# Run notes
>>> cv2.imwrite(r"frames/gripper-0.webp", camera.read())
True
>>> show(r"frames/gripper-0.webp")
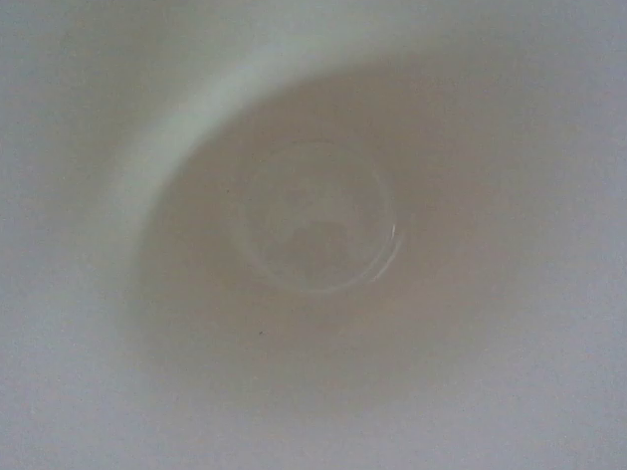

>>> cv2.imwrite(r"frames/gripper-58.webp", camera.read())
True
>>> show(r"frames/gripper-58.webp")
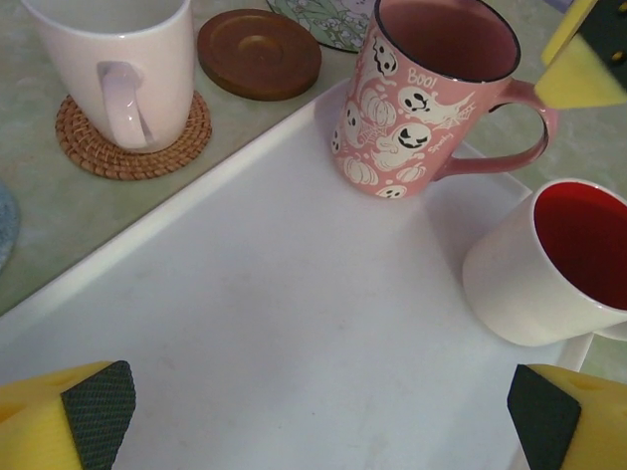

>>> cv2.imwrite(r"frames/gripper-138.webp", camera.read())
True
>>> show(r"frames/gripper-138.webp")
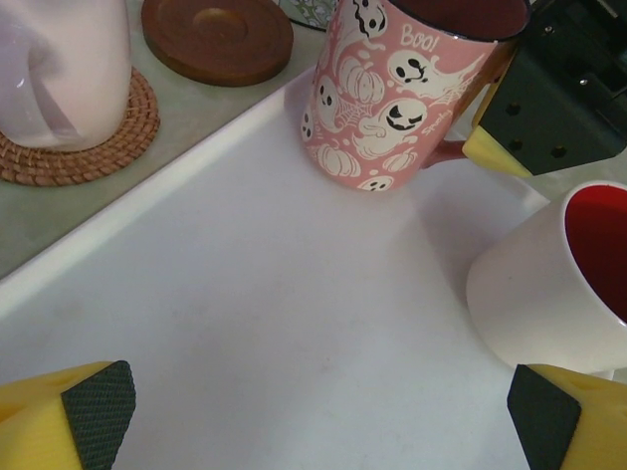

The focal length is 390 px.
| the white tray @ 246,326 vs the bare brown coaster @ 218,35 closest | white tray |
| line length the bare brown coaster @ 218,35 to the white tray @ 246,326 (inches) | 8.5 |
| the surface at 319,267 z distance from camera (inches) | 8.8 |
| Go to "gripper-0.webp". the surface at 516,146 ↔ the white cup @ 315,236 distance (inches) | 3.5 |
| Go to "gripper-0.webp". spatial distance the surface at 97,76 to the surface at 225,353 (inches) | 4.5 |
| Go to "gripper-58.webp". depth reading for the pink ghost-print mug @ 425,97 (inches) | 8.3 |
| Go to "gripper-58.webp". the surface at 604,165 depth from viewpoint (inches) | 14.7 |
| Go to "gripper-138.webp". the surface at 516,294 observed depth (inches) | 7.5 |
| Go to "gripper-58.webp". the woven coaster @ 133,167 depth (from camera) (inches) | 10.7 |
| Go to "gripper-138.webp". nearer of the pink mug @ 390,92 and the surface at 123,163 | pink mug @ 390,92 |
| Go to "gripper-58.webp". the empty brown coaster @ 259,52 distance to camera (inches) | 13.8 |
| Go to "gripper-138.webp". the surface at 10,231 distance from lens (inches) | 7.7 |
